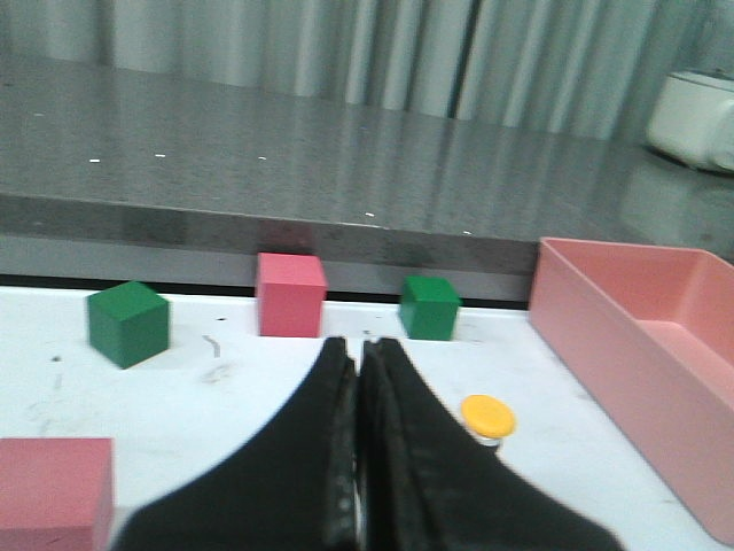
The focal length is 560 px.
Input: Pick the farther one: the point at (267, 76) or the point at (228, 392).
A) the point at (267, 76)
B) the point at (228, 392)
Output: A) the point at (267, 76)
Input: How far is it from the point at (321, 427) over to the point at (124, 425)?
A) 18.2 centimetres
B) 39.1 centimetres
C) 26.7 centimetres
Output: B) 39.1 centimetres
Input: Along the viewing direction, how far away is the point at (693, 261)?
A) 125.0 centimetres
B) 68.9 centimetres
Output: B) 68.9 centimetres
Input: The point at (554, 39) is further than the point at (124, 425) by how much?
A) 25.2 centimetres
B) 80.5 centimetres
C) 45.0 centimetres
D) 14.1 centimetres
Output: B) 80.5 centimetres
